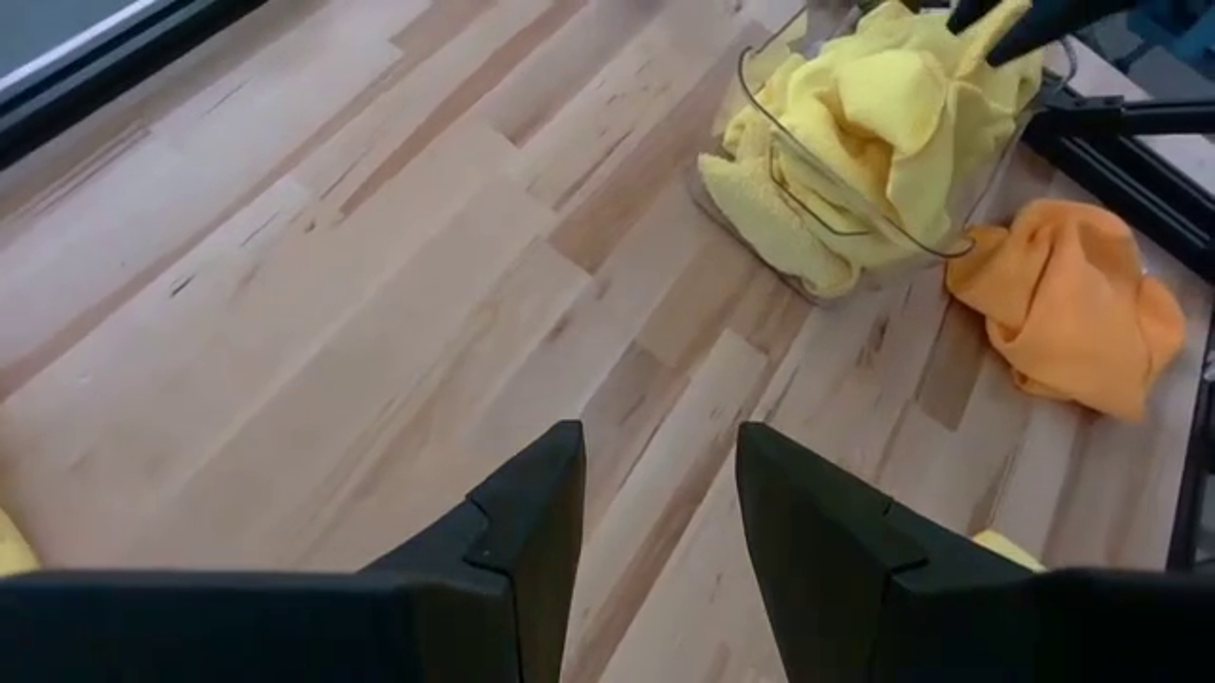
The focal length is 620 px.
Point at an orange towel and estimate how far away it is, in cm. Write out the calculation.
Location: (1086, 321)
Edges: (1013, 224), (1144, 403)
Size in the image = sqrt((1144 - 1013)^2 + (403 - 224)^2) = 222 px
True size: about 16.1 cm
Distance from the camera = focal length * true size / size in the image = 620 * 16.1 / 222 = 45.0 cm
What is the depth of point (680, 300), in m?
0.404
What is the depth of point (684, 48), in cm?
48.0
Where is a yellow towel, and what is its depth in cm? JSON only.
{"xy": [897, 107], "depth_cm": 34.3}
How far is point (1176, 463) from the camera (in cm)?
47.6
